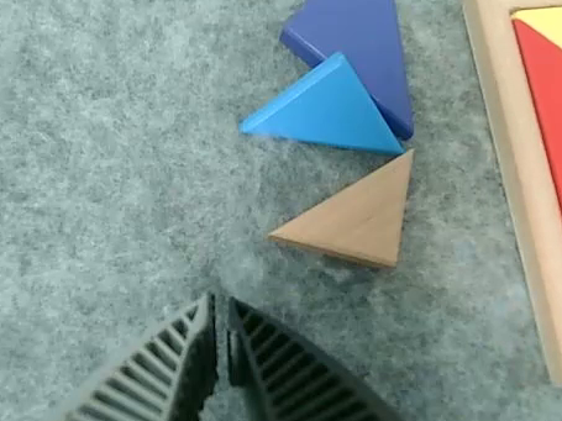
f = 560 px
depth reading for the point at (x=547, y=117):
0.162 metres
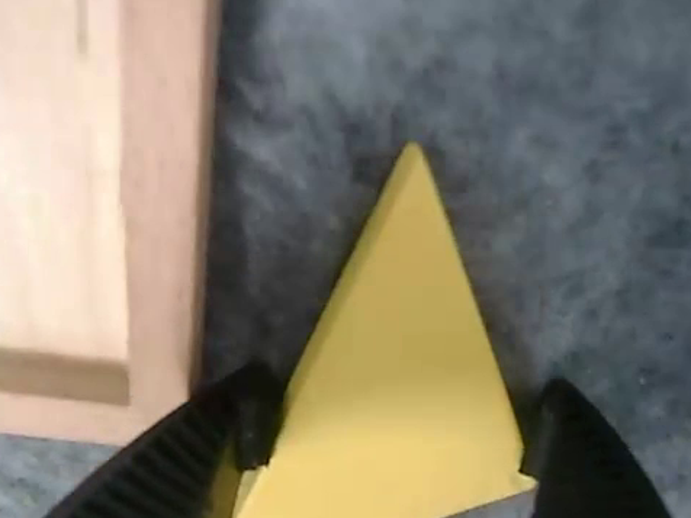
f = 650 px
depth reading for the point at (x=336, y=190):
0.096 metres
